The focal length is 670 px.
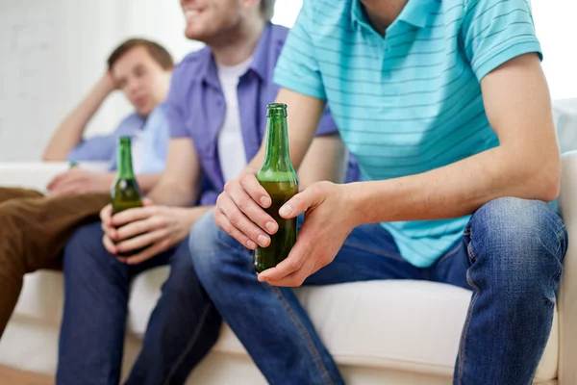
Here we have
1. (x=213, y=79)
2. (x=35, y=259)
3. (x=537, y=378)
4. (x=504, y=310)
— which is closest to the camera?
(x=504, y=310)

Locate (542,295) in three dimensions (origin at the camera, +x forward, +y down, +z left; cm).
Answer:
(83, 13, -32)

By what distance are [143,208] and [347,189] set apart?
1.84 ft

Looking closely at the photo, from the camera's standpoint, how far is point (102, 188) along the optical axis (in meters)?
1.72

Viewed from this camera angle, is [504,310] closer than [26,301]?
Yes

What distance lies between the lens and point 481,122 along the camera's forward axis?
1.09m

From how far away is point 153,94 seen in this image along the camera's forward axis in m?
2.25

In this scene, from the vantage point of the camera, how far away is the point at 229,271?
107 centimetres

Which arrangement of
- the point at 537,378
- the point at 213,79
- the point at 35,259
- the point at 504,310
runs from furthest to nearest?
1. the point at 213,79
2. the point at 35,259
3. the point at 537,378
4. the point at 504,310

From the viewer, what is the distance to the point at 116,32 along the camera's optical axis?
3.39m

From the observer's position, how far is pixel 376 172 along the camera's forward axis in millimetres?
1194

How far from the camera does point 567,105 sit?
4.37ft

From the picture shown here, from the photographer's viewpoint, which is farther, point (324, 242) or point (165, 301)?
point (165, 301)

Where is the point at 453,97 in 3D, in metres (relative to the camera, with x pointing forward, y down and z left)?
(1.06, -0.15, -0.26)

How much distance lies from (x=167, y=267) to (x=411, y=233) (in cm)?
49

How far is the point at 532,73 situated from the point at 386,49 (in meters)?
0.27

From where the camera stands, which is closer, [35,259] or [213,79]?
[35,259]

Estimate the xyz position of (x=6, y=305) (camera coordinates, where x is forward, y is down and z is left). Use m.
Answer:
(1.23, 0.21, 0.52)

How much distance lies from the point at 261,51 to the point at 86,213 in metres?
0.53

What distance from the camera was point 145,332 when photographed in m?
1.23

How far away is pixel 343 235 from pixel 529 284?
9.4 inches

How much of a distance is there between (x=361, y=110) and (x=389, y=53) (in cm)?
11

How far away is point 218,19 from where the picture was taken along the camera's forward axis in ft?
4.98
